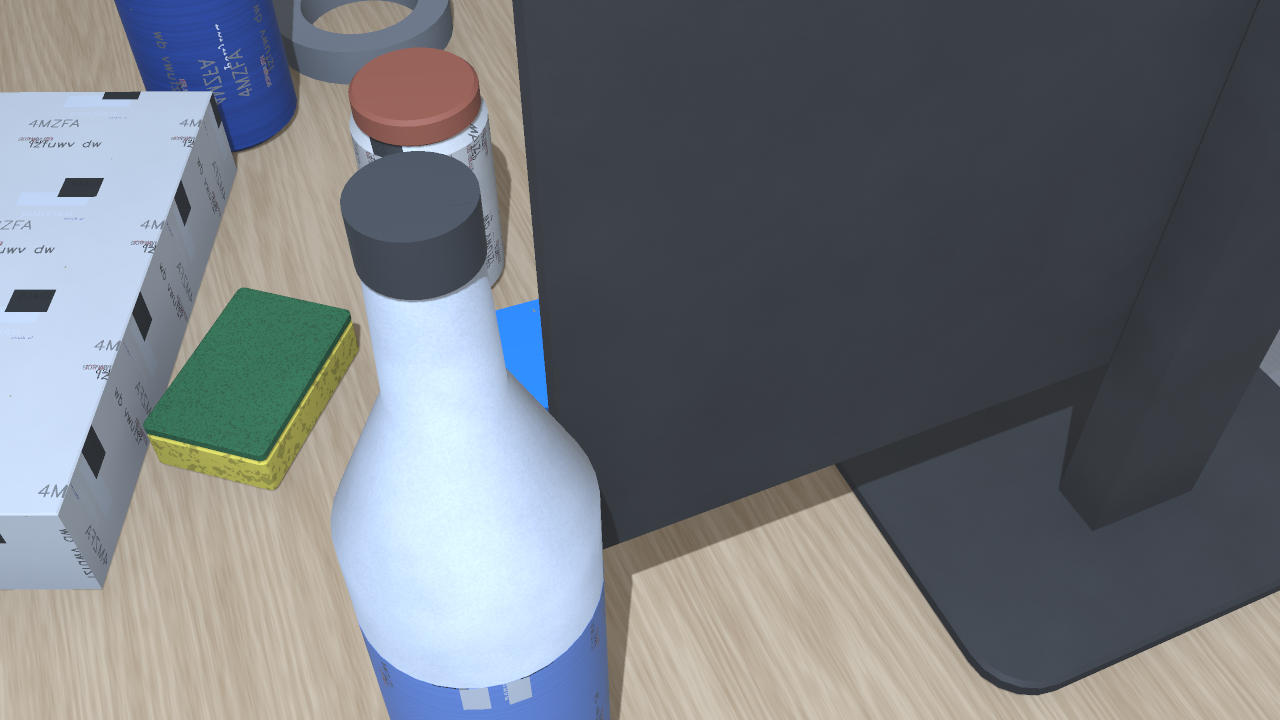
Which is the far one, the sponge near column 253, row 388 or the bottle near column 461, row 478?

the sponge

Looking at this photo, what's the depth of the spot at pixel column 211, row 583 (centimetres)?

55.8 cm

How far into the scene is the spot at pixel column 1117, row 458, counting from the camera (centimetres)?

52.9 cm

Say the depth of the spot at pixel column 283, row 133. Give it in centimetres.

76.9 cm

depth from camera for the spot at pixel column 191, row 106
Give it in centimetres.

69.2 cm

From the camera, how far is the spot at pixel column 487, row 404 (centimetres)?

31.0 cm

Estimate the real-world distance between the spot at pixel column 487, row 404 and the sponge near column 253, row 388. Give it in centimetres.

31.9 cm

How far is the spot at pixel column 1117, row 458 away from the bottle near column 461, row 478 (centimetres)?

32.4 cm

